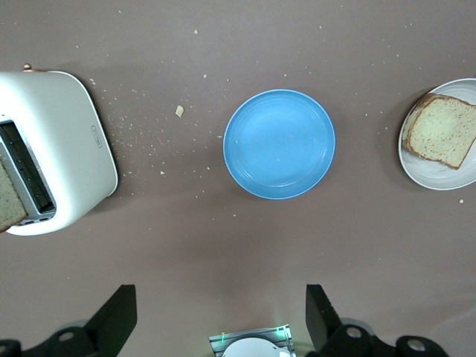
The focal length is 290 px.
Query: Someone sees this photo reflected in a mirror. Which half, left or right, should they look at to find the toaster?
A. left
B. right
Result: B
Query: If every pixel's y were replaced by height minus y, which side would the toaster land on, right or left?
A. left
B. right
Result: A
